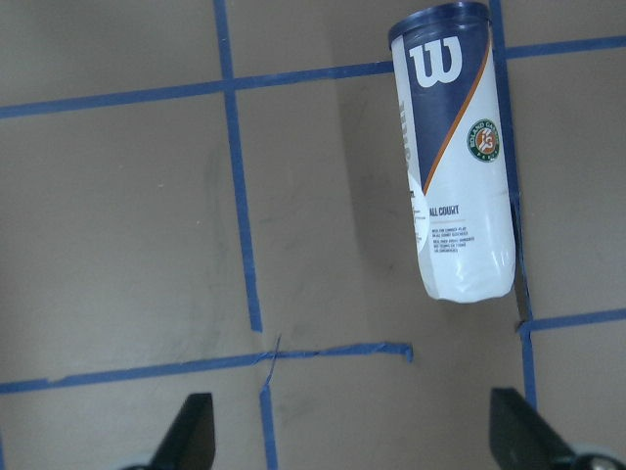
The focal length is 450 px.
1. If I'm looking through this camera, how far away is the point at column 299, row 375? Measure in inches.
16.0 inches.
2. please estimate depth for the point at column 128, row 240
Measure in inches.
15.6 inches.
3. Tell me how far into the scene the point at column 347, row 269 sits, measured from the camera. Measure in inches.
15.8 inches.
4. Of the two, the point at column 578, row 298 and the point at column 496, row 140, which one is farther back?
The point at column 578, row 298.
5. How far back from the lens is the point at column 344, row 104? Measure in inches.
15.4 inches.
